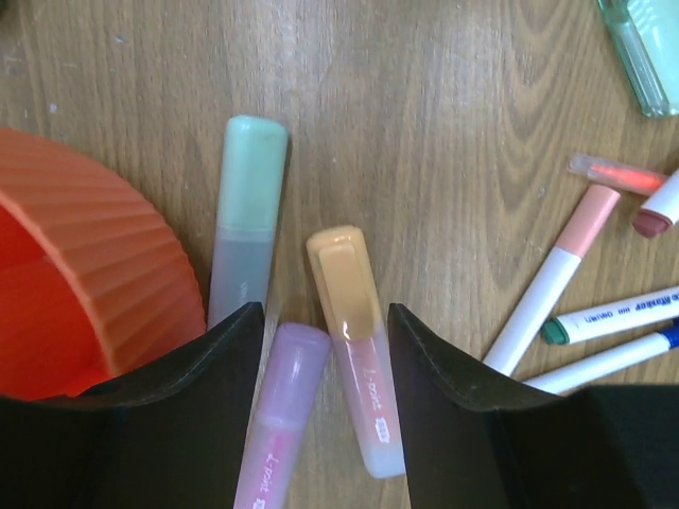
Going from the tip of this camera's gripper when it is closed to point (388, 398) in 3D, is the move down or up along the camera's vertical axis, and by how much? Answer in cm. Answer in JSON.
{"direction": "down", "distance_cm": 4.2}

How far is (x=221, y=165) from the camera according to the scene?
0.556 feet

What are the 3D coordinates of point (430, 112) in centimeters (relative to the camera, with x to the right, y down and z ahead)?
(3.6, -6.0, 16.8)

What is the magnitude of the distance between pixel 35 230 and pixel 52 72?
112mm

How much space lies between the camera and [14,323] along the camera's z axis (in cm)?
15.6

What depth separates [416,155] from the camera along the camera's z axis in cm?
17.2

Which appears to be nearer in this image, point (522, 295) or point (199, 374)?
point (199, 374)

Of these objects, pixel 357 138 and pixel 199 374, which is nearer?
pixel 199 374

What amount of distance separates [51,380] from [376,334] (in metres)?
0.132

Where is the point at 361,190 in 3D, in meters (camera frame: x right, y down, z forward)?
(0.008, -0.029, 0.174)

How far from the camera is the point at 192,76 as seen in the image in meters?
0.161

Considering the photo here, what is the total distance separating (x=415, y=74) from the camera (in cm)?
16.5

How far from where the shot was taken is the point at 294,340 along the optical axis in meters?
0.169

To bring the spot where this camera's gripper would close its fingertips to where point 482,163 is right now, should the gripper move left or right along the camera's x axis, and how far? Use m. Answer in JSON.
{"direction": "right", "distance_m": 0.065}

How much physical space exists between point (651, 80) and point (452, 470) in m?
0.172

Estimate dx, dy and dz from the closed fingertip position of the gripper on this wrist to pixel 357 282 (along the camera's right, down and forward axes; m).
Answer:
(0.012, -0.010, 0.016)

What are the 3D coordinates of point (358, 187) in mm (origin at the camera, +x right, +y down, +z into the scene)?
(7, -30, 174)

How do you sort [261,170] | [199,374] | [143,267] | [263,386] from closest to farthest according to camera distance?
[199,374]
[143,267]
[261,170]
[263,386]

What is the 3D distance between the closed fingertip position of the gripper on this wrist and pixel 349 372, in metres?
0.042

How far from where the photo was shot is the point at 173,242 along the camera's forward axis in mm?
148

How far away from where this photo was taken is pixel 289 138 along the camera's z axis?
168 millimetres

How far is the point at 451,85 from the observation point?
166mm

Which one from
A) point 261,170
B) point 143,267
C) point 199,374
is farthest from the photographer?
point 261,170

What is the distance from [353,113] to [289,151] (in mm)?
30

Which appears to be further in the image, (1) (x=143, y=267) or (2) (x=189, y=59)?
(2) (x=189, y=59)

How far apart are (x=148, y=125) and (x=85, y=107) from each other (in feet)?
0.082

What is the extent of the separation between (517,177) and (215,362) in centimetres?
14.4
